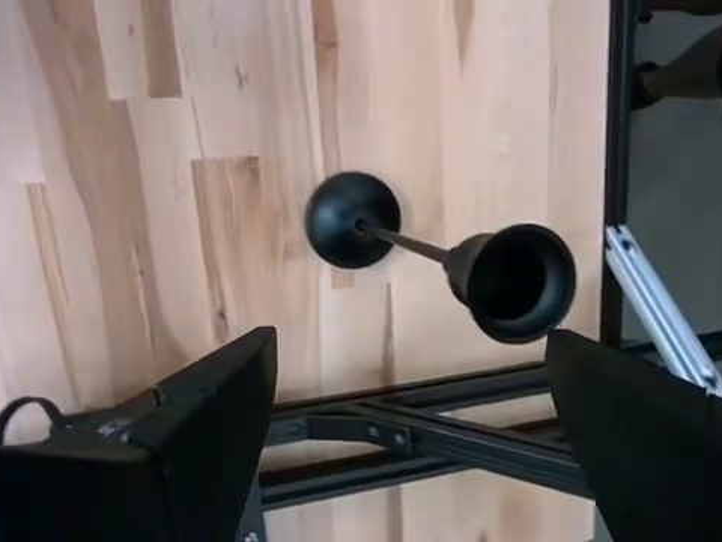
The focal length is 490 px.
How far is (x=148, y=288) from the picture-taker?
1.088 feet

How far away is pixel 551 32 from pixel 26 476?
0.416m

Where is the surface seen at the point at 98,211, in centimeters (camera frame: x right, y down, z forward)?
(-17.0, -3.8, 31.7)

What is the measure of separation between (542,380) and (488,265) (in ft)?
0.991

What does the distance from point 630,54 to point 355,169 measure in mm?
242

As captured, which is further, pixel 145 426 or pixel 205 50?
pixel 205 50

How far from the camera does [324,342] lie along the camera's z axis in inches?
14.35

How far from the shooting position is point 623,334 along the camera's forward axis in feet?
1.380

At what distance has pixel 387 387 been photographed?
38.2cm

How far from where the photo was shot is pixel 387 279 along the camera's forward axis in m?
0.367

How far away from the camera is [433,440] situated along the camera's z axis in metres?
0.316

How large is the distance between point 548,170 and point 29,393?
1.336ft

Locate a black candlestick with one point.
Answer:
[436, 253]

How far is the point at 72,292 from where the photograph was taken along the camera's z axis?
12.67 inches

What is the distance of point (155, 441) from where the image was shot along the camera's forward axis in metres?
0.061

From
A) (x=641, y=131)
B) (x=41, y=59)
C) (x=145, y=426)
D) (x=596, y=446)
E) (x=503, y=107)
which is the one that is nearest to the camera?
(x=145, y=426)

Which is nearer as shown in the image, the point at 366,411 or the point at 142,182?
the point at 142,182

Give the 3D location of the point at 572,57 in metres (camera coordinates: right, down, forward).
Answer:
(0.163, -0.164, 0.371)
